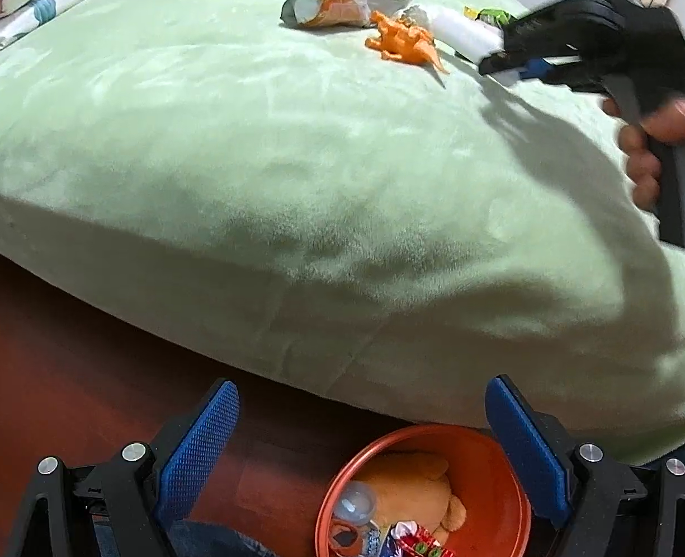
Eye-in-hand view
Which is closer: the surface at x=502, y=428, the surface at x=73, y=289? surface at x=502, y=428
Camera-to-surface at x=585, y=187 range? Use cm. 18.3
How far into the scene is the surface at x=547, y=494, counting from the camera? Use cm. 5.8
